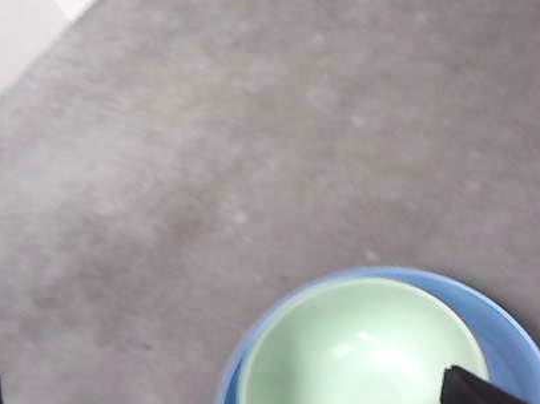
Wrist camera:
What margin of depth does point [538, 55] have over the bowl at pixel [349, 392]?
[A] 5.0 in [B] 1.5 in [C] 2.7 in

A

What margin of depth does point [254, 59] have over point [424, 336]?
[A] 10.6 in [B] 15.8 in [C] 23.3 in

A

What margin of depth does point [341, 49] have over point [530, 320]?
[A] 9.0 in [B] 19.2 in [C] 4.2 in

A

